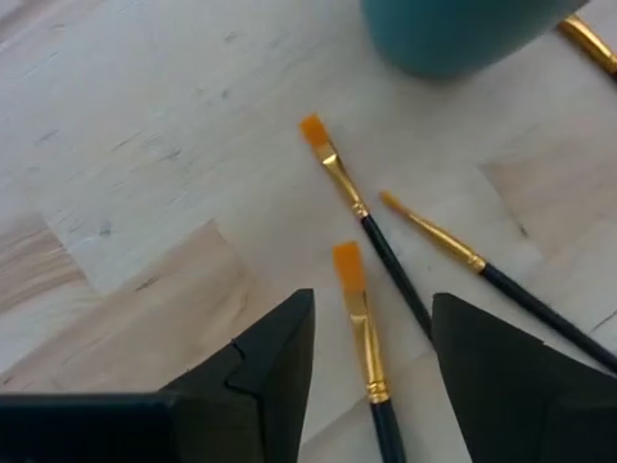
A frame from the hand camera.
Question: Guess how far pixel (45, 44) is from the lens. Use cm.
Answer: Approx. 15.7 cm

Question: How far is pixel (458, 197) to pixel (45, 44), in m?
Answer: Approx. 0.161 m

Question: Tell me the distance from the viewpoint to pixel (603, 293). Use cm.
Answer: Approx. 15.3 cm

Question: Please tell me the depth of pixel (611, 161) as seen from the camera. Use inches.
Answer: Approx. 6.0 in

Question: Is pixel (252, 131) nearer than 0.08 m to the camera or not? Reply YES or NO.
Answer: NO

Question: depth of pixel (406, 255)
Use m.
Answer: Approx. 0.154 m

